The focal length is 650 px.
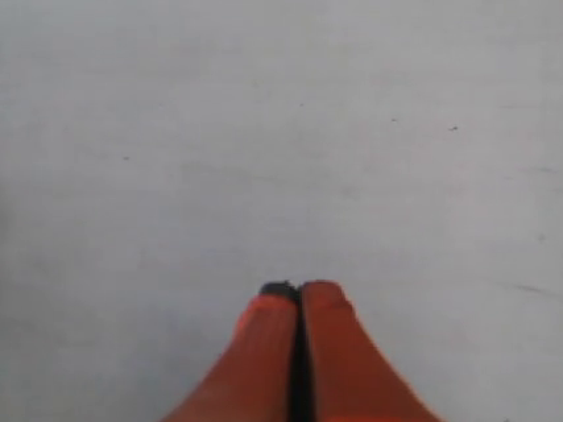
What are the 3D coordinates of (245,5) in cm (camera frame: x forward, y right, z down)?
(24.0, -1.3, -7.7)

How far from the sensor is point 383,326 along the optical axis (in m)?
0.24

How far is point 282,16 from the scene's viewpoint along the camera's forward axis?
238 millimetres

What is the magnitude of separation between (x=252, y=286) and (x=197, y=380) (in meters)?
0.04

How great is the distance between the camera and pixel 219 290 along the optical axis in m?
0.25

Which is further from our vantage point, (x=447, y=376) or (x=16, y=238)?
(x=16, y=238)

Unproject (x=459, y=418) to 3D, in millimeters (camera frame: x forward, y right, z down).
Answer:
(237, 63, 73)

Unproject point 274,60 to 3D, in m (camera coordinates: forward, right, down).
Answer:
(0.240, -0.003, -0.056)

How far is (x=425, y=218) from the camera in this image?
235mm

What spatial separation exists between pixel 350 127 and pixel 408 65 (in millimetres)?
31

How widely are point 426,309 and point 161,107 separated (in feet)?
0.41

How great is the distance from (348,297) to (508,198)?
0.07 meters

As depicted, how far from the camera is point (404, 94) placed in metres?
0.23

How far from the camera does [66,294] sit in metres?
0.26

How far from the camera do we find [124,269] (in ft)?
0.83

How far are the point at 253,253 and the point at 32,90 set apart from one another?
108 mm

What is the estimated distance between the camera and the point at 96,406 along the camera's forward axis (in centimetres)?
25.9

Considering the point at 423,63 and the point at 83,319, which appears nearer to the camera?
the point at 423,63

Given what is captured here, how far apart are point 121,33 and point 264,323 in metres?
0.18

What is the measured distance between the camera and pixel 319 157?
9.42 inches

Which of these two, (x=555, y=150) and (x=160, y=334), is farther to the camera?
(x=160, y=334)
